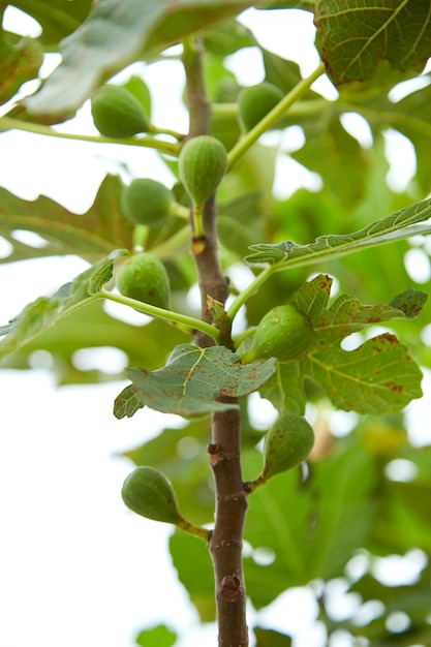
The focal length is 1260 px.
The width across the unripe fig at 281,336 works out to 27 millimetres.
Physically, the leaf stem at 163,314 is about 64 millimetres in length.
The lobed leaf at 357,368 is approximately 80 millimetres in width.
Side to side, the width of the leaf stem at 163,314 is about 5 millimetres.
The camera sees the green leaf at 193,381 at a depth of 594 millimetres.
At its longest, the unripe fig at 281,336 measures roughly 39 millimetres.
